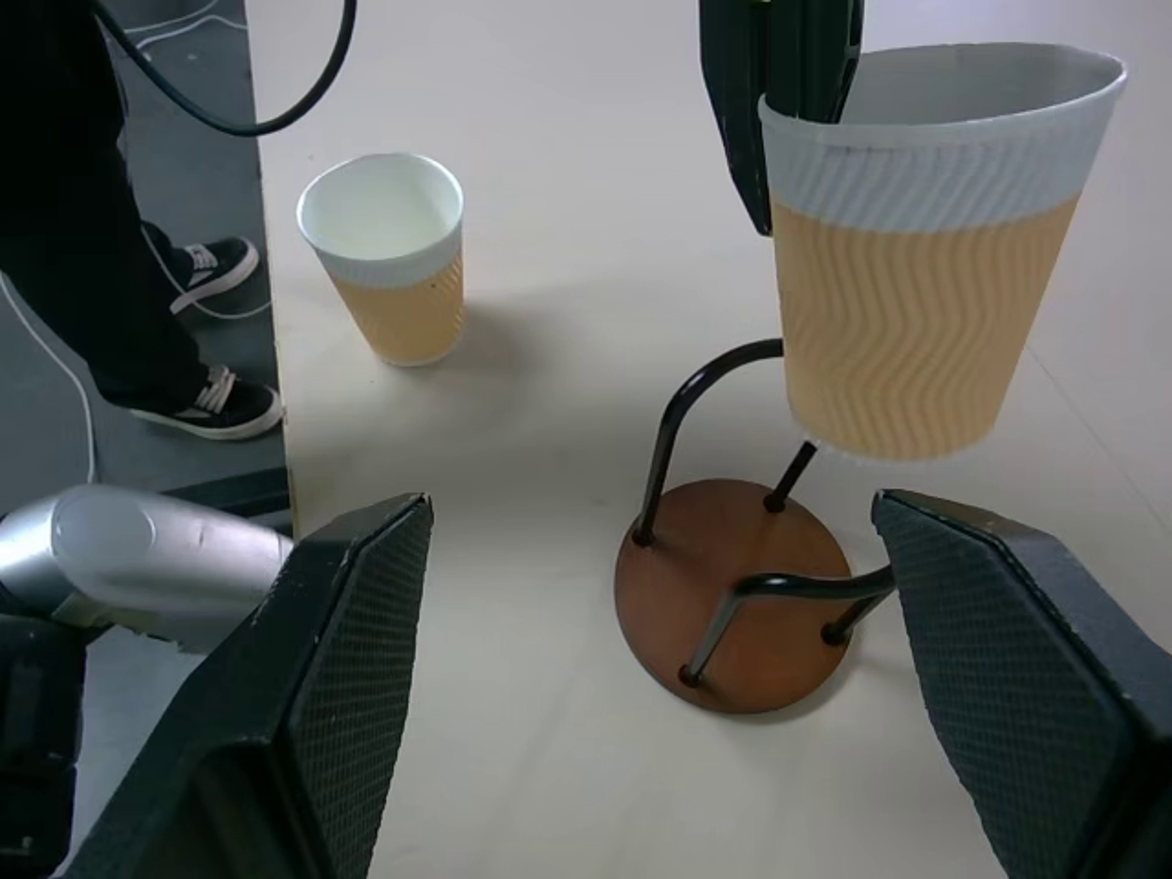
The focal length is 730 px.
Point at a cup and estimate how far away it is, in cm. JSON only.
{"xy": [379, 218], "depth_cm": 35.1}
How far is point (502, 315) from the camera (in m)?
0.399
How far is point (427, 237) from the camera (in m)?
0.361
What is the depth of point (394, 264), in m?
0.312
